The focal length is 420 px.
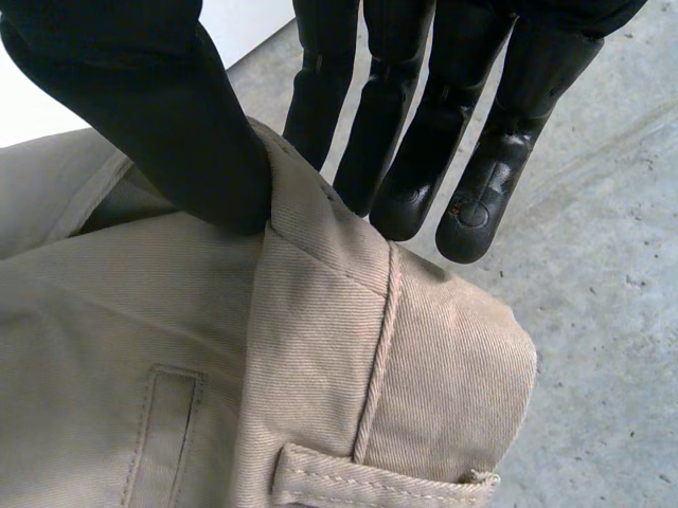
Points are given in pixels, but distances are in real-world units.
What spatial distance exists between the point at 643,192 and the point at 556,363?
27.5 centimetres

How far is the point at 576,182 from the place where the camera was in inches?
24.51

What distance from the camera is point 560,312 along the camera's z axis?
23.61 inches

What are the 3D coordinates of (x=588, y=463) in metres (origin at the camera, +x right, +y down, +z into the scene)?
(0.339, 0.285, 0.554)

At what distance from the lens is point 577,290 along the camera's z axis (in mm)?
598

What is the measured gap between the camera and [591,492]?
1.793 feet

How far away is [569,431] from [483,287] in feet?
0.740

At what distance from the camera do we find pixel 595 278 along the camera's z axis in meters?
0.594

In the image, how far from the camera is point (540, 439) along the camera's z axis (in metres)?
0.577

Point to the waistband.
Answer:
[319, 275]

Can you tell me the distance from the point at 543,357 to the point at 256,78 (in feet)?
2.408

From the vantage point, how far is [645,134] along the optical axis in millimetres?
596

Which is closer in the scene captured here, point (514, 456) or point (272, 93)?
point (514, 456)

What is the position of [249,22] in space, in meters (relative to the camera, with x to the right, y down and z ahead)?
(-0.167, -0.443, 0.805)

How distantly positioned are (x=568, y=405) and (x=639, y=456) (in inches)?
3.80

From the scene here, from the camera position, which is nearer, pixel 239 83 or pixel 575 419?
pixel 575 419

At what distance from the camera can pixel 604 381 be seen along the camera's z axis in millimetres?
566
